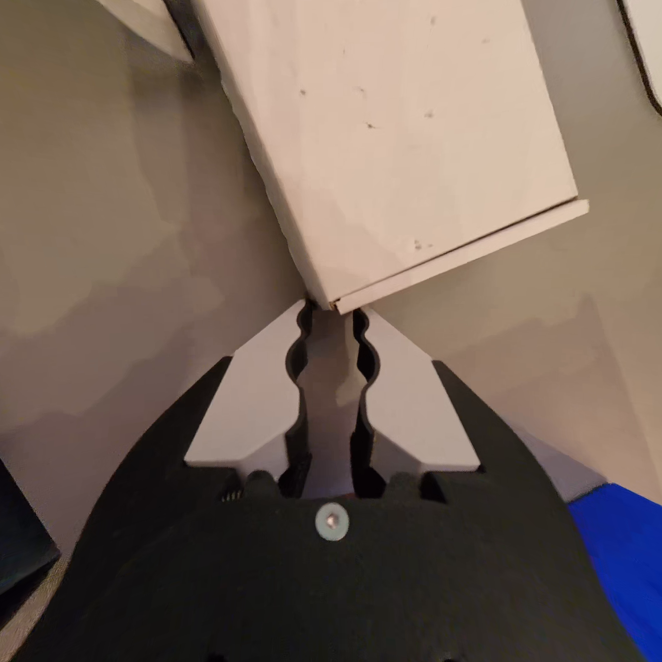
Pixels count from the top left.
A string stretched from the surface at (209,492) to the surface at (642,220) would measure 25.6 centimetres.
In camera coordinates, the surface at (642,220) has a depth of 16.5 centimetres.
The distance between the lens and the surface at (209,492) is 5.8 centimetres.
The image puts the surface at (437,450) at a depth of 6.6 centimetres.
